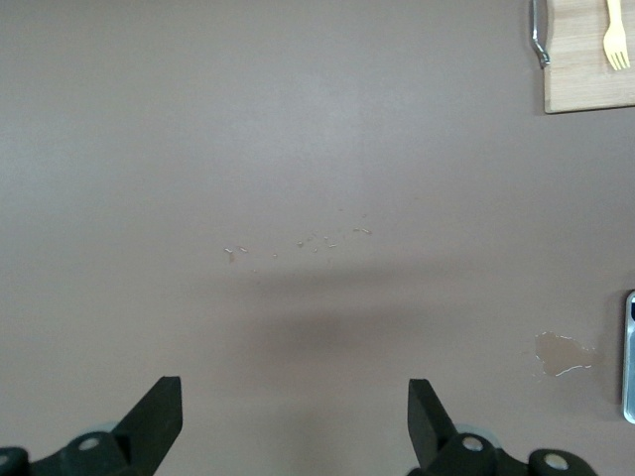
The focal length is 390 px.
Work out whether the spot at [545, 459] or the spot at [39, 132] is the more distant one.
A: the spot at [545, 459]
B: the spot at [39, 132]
B
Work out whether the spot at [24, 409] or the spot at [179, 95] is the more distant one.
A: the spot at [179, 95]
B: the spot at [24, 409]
B
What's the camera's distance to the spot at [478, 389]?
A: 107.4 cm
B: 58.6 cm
B
